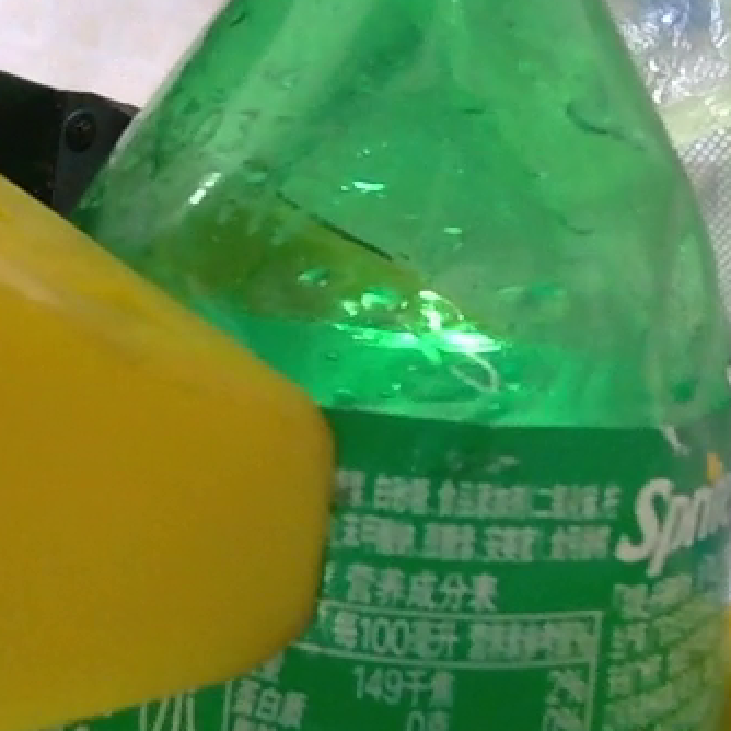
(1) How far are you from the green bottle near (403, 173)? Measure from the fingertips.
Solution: Roughly 51 millimetres.
